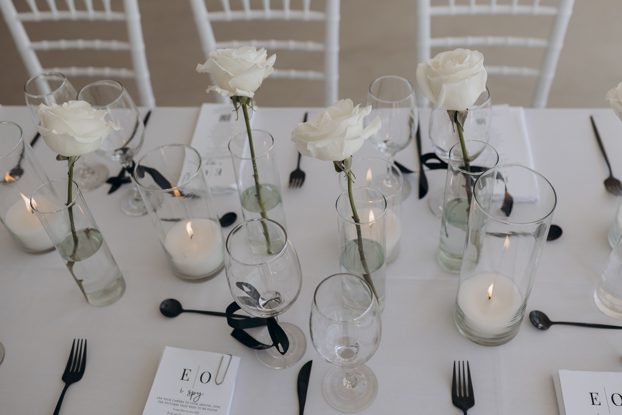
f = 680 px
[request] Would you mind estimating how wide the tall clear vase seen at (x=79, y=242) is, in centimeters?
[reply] It measures about 5 cm.
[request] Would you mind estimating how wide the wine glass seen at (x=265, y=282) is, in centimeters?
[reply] It measures about 8 cm.
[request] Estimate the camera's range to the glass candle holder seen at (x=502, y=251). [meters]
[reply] I'd estimate 0.69 m.
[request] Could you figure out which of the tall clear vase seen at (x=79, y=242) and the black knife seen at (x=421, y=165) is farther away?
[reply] The black knife is more distant.
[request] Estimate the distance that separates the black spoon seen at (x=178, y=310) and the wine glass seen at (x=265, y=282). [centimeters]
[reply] My estimate is 16 cm.
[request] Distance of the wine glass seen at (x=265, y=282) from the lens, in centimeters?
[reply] It's about 70 cm away.
